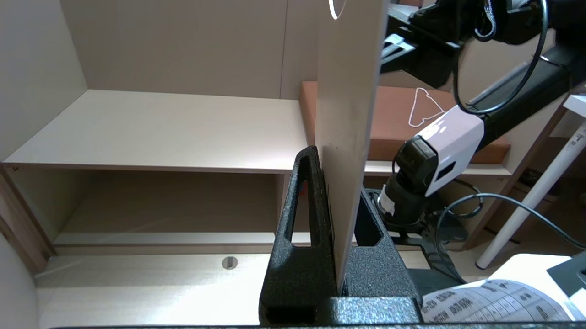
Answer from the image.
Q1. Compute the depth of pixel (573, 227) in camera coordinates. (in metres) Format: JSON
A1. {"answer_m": 1.477}

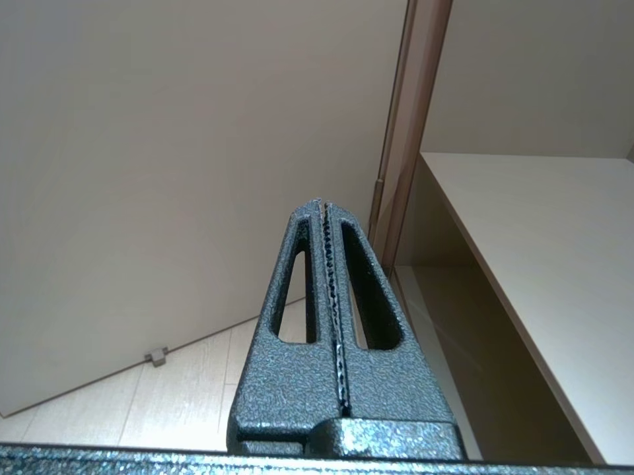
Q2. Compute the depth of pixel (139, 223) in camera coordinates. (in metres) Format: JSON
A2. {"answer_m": 0.762}

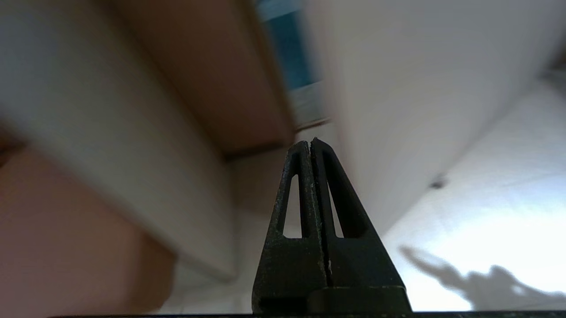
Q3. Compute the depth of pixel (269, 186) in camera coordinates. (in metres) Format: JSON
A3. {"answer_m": 1.092}

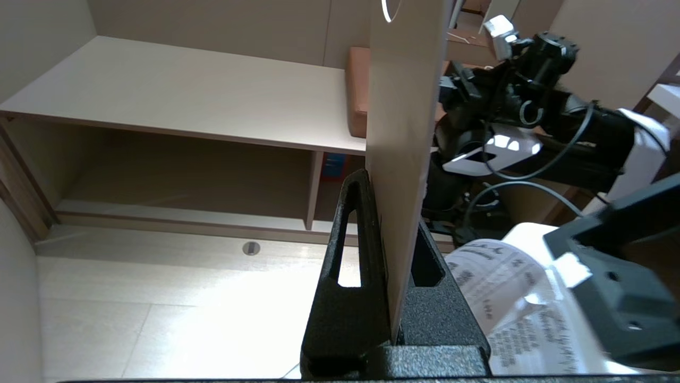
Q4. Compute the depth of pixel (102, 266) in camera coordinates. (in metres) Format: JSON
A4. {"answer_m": 1.011}

